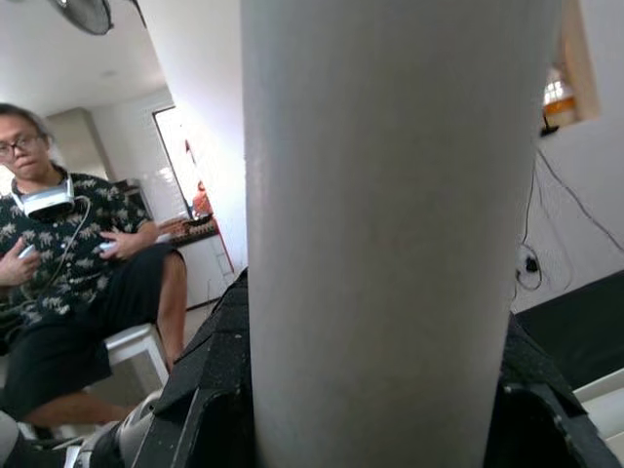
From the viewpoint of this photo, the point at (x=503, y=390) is 0.062m away.
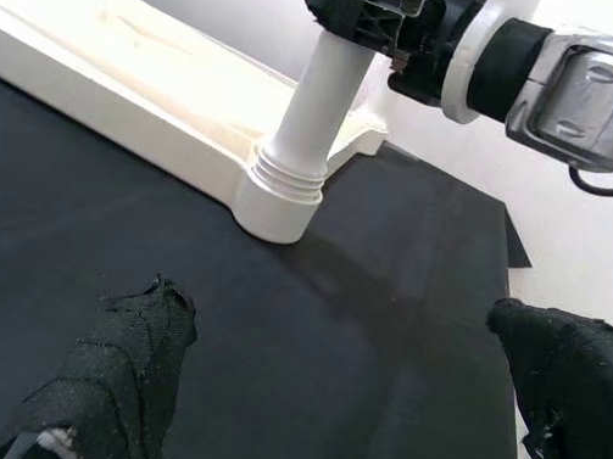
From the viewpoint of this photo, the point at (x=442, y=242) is 0.549m away.
